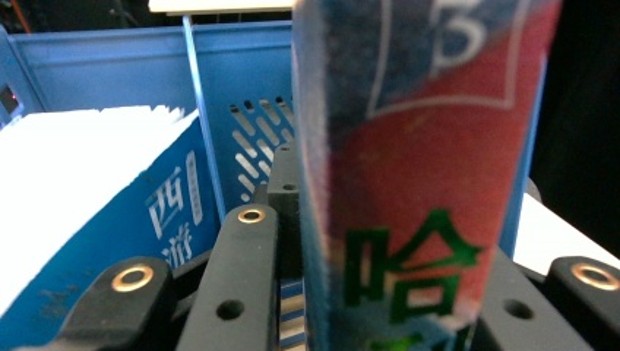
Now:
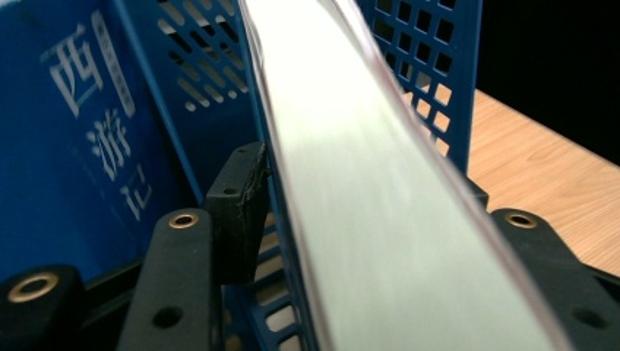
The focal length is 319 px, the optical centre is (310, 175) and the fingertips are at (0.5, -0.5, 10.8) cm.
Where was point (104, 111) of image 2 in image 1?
[179, 227]
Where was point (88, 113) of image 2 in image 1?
[167, 232]
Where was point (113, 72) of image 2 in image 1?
[192, 193]
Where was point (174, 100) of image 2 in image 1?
[234, 194]
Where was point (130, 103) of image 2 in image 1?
[200, 213]
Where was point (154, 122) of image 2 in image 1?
[214, 224]
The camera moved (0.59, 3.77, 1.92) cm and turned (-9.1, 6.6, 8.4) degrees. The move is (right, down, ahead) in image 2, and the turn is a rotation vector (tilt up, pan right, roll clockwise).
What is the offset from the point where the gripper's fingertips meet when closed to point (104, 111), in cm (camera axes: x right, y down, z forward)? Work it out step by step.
Same point in image 1: (179, 227)
Lens distortion: small
Corrected for the turn = (179, 227) rotated by (9.1, -6.6, -8.4) degrees = (143, 199)
Disparity in y = 199 - 111 = 88 px
Pixels from centre = 199 - 175 = 24 px
Depth = (focal length * move down - pixels from centre * move ahead) / disparity = (319 * 3.77 - 24 * 1.92) / 88 = (1202.63 - 46.08) / 88 = 1156.55 / 88 = 13.1 cm
Right of the camera = (x - centre x) * depth / focal length = (104 - 310) * 13.1 / 319 = -8.5 cm
Down from the camera = (y - centre y) * depth / focal length = (111 - 175) * 13.1 / 319 = -2.6 cm
From the fingertips = (right, down, depth) - fingertips = (-8.5, -2.6, 13.1) - (0.5, -0.5, 10.8) = (-9.0, -2.1, 2.3) cm
Is that point where the fingertips would close? no
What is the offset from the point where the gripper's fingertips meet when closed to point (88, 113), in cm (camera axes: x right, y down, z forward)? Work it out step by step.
Same point in image 1: (167, 232)
Lens distortion: small
Corrected for the turn = (167, 232) rotated by (9.1, -6.6, -8.4) degrees = (131, 206)
Disparity in y = 206 - 113 = 93 px
Pixels from centre = 206 - 175 = 31 px
Depth = (focal length * move down - pixels from centre * move ahead) / disparity = (319 * 3.77 - 31 * 1.92) / 93 = (1202.63 - 59.52) / 93 = 1143.11 / 93 = 12.3 cm
Right of the camera = (x - centre x) * depth / focal length = (88 - 310) * 12.3 / 319 = -8.6 cm
Down from the camera = (y - centre y) * depth / focal length = (113 - 175) * 12.3 / 319 = -2.4 cm
From the fingertips = (right, down, depth) - fingertips = (-8.6, -2.4, 12.3) - (0.5, -0.5, 10.8) = (-9.1, -1.9, 1.5) cm
Is that point where the fingertips would close? no
